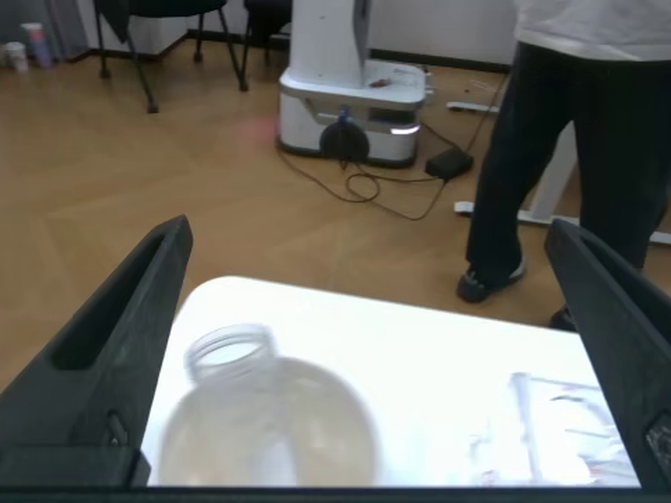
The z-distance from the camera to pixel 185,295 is 127 cm.
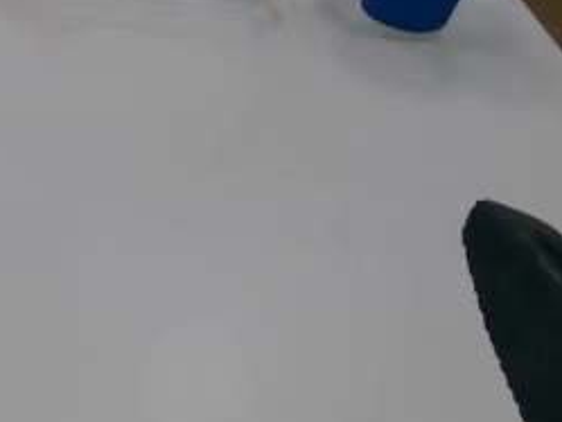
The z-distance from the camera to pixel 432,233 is 37 cm.
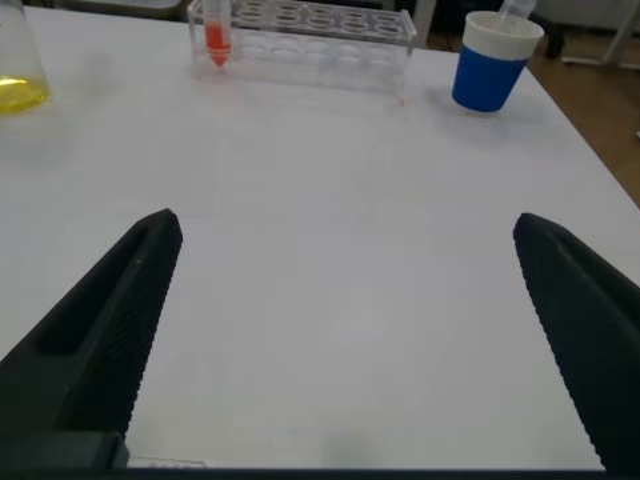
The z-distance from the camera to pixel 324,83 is 50 cm.
